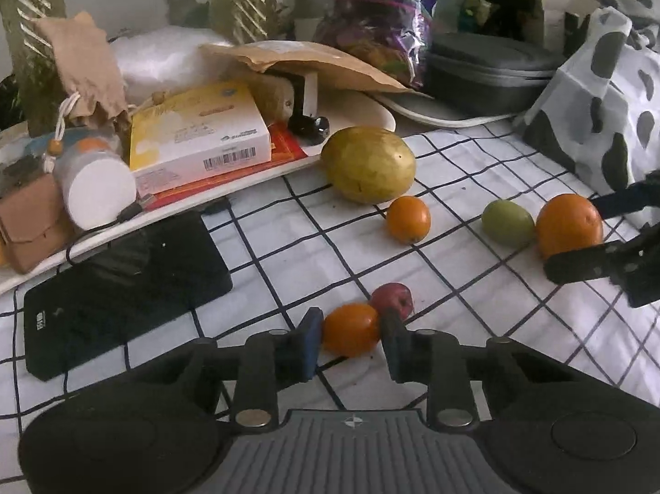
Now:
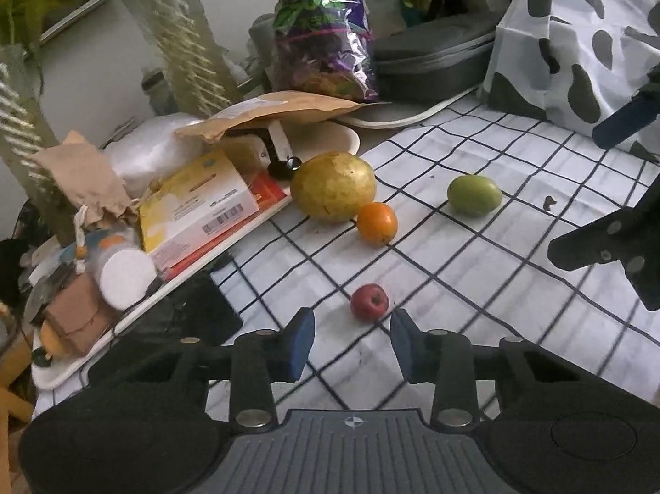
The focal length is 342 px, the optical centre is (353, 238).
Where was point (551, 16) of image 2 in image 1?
[610, 80]
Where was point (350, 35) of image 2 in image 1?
[417, 17]
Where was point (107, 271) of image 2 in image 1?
[80, 179]
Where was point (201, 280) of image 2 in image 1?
[187, 220]
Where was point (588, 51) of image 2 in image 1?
[632, 125]
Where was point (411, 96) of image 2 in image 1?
[452, 99]
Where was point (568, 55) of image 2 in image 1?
[614, 122]
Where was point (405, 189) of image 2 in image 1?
[435, 191]
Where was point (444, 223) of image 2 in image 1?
[471, 240]
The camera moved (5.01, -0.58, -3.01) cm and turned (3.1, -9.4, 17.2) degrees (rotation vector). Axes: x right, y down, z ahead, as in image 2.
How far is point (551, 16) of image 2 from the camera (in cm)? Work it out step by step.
Same point in image 1: (610, 80)
Lens distortion: too large to triangulate
Depth ≈ 27.0 cm
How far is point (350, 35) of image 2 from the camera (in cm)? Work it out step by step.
Same point in image 1: (417, 17)
Lens distortion: too large to triangulate
Depth ≈ 33.3 cm
